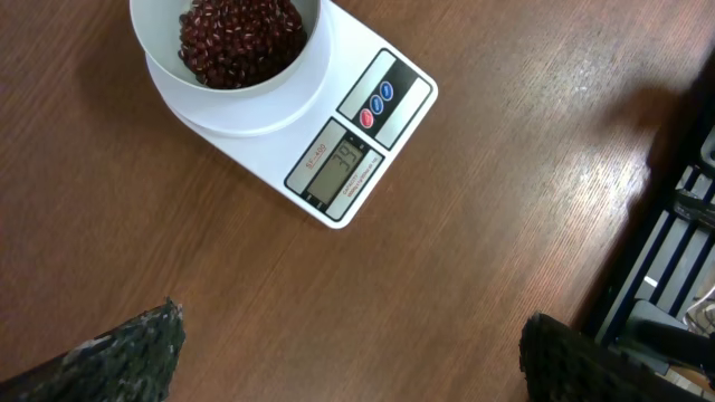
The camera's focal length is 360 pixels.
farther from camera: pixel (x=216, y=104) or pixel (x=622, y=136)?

pixel (x=622, y=136)

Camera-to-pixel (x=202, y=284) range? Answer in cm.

30.5 cm

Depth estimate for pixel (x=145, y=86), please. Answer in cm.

31.2 cm

